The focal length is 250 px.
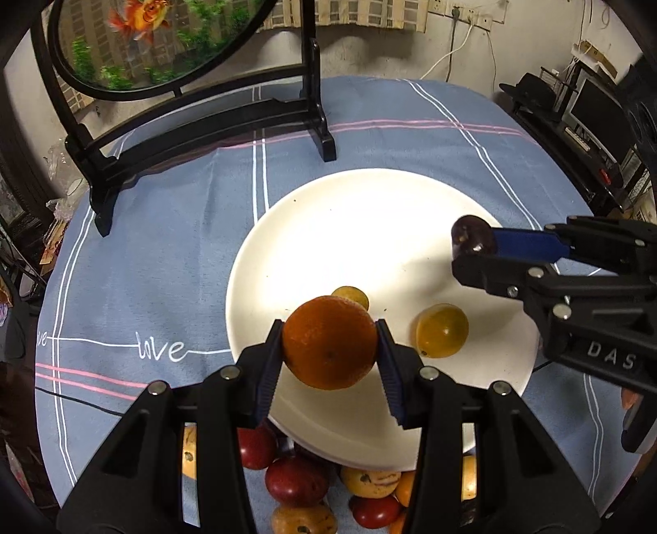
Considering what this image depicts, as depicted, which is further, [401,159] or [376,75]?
[376,75]

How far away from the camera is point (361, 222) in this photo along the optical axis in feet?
0.76

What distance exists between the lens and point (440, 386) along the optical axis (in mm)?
66

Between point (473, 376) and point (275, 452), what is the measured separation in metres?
0.16

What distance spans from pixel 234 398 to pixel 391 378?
5.5 centimetres

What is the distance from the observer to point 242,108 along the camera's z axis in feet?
0.89

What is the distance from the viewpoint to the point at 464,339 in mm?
148

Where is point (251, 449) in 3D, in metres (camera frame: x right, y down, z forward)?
(-0.049, 0.120, 0.121)

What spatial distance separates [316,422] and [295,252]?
0.14m

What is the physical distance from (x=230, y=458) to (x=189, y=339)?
0.17 m

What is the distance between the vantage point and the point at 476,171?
0.27 m

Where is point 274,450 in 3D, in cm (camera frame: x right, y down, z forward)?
(-3.5, 12.7, 13.0)

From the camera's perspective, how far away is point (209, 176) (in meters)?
0.28

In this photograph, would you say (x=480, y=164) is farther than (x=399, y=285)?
Yes

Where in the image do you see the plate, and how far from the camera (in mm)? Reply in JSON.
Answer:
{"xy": [329, 214], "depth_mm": 231}

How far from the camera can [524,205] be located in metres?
0.24

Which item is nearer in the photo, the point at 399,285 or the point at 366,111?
the point at 399,285

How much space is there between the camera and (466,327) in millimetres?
151
